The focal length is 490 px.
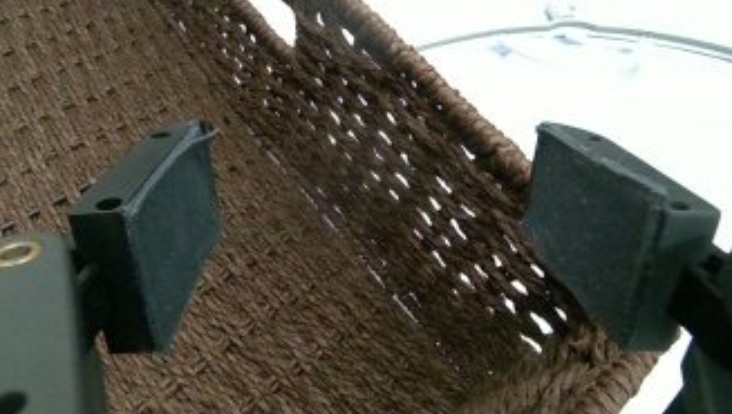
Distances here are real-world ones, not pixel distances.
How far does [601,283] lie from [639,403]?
0.19m

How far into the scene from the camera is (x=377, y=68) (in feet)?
0.53

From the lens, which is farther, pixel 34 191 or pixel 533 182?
pixel 34 191

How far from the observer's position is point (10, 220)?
0.21 meters

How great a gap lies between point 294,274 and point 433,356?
0.241 ft

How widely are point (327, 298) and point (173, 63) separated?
0.17 m

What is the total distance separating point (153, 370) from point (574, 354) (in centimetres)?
15.8

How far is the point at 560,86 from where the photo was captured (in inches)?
13.00

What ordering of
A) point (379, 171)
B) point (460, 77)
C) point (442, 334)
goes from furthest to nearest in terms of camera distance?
point (460, 77)
point (442, 334)
point (379, 171)

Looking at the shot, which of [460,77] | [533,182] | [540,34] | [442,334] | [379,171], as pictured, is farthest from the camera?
[540,34]

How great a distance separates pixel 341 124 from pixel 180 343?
0.375 feet

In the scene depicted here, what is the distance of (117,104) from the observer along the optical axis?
0.25 m

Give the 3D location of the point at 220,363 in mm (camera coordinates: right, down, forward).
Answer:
(-61, 66, 201)

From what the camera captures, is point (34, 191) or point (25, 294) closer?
point (25, 294)

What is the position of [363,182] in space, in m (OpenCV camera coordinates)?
(-0.001, -0.010, 0.205)

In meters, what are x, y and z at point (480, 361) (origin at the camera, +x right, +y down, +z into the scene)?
(0.046, 0.063, 0.201)

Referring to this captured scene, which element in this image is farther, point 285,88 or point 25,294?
point 285,88

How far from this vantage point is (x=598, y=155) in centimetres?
9.5

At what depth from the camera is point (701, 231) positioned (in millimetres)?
80

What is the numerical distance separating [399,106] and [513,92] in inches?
7.22

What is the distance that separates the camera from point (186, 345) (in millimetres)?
202

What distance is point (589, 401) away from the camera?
4.24 inches

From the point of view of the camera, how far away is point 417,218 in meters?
0.19
